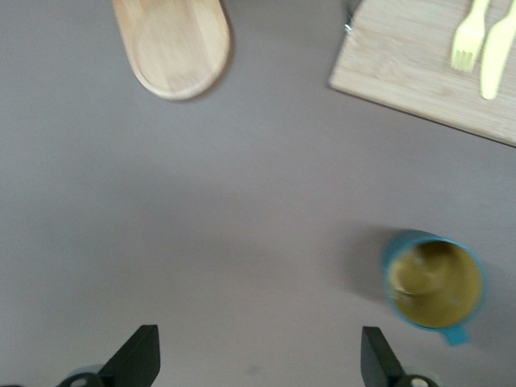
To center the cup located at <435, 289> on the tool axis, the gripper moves 17.6 cm right and 3.4 cm down.
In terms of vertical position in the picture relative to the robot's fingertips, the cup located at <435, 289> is further up.
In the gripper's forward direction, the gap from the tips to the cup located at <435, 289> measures 20.2 cm.
